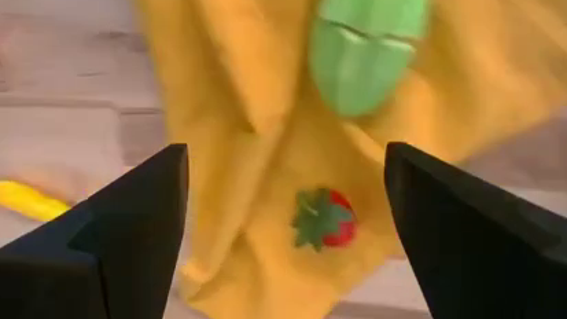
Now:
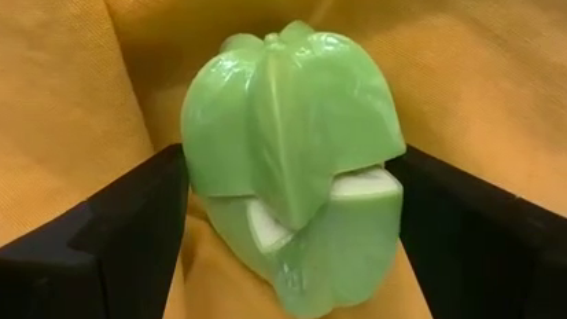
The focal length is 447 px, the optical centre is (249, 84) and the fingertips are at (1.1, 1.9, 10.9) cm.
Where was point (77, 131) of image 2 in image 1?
out of view
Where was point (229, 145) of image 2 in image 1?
[347, 1]
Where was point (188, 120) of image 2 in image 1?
out of view
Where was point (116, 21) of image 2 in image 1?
out of view
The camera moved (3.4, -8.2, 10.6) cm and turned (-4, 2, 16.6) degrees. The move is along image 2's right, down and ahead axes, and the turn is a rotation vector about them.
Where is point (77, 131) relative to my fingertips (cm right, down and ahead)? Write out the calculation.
In image 1: out of view, so can't triangulate
Depth ~ 11.5 cm
Right of the camera = (x - centre x) * depth / focal length = (77 - 249) * 11.5 / 447 = -4.4 cm
Down from the camera = (y - centre y) * depth / focal length = (131 - 84) * 11.5 / 447 = 1.2 cm
Offset = (right, down, depth) - fingertips = (-4.4, 1.2, 11.5) - (1.1, 1.9, 10.9) = (-5.5, -0.7, 0.6) cm
Would the fingertips close on that exact spot? no
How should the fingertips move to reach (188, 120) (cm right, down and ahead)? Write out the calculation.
In image 1: out of view, so can't triangulate
Depth ~ 9.9 cm
Right of the camera = (x - centre x) * depth / focal length = (188 - 249) * 9.9 / 447 = -1.4 cm
Down from the camera = (y - centre y) * depth / focal length = (120 - 84) * 9.9 / 447 = 0.8 cm
Offset = (right, down, depth) - fingertips = (-1.4, 0.8, 9.9) - (1.1, 1.9, 10.9) = (-2.5, -1.1, -1.0) cm
Would the fingertips close on that exact spot? maybe
